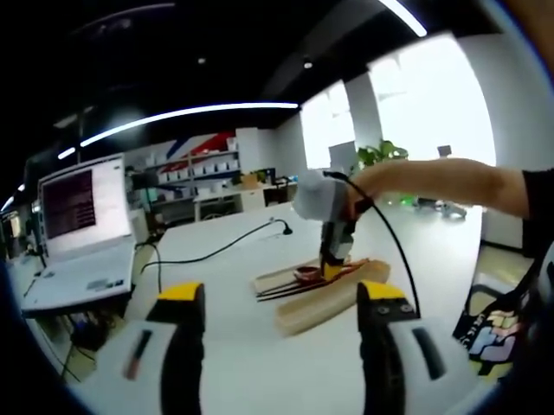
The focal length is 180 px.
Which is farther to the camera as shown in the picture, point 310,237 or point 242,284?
point 310,237

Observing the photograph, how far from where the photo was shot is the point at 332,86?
2.88 metres

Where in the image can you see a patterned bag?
(502, 333)

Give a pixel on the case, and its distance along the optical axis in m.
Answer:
[325, 307], 0.260 m

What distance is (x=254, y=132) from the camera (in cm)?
502.0

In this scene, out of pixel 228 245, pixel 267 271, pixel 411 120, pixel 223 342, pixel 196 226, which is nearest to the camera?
pixel 223 342

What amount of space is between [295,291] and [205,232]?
2.058 feet

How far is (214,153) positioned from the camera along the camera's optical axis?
15.050 feet

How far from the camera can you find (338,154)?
2.98m

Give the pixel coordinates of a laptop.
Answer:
[82,216]

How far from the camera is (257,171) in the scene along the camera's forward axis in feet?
11.12

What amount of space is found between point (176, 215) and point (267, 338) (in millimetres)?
5062

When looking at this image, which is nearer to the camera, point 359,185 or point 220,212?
point 359,185

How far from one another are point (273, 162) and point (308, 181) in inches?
204.99

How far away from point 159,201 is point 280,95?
4.05 metres

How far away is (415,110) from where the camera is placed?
169.8 centimetres

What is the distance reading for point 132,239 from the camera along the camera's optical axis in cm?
33.3

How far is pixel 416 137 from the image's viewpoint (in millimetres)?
1825

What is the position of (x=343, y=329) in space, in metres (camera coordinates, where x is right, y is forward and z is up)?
(0.089, 0.207, -0.183)

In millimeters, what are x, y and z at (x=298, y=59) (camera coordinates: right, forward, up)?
(251, 2167, 2290)
